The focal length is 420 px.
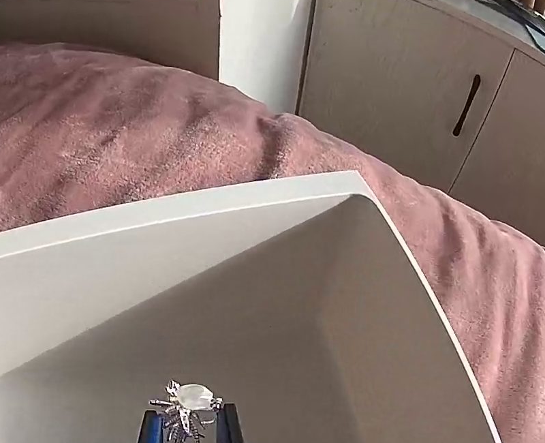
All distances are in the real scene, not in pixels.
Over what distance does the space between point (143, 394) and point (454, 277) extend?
0.710 ft

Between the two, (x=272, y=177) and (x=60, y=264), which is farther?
(x=272, y=177)

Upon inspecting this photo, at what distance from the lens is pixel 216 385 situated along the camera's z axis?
0.207m

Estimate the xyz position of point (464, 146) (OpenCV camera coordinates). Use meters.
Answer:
(0.373, -0.159, 0.745)

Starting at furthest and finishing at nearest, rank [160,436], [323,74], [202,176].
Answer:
1. [323,74]
2. [202,176]
3. [160,436]

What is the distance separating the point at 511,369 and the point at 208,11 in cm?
44.5

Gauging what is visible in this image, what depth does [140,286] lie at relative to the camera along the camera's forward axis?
6.86 inches

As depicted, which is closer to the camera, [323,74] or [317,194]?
[317,194]

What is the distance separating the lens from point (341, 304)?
20.4 cm

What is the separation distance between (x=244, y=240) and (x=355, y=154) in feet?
0.730

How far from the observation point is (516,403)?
0.687ft

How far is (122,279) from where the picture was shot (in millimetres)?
168

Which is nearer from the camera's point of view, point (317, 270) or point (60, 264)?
point (60, 264)

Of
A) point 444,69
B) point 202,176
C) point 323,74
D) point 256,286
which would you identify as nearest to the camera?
point 256,286

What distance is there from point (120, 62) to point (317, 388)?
0.395 m

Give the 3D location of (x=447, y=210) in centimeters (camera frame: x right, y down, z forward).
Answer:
(15.1, -1.5, 33.9)

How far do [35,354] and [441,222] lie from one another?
0.991 feet

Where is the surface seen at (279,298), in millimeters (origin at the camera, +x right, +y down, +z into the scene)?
(4, 39, 211)

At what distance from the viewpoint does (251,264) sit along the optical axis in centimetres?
18.7

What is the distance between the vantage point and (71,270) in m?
0.154

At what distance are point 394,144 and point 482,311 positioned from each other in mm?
617

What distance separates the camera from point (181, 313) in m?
0.196

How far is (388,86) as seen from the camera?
29.55 inches
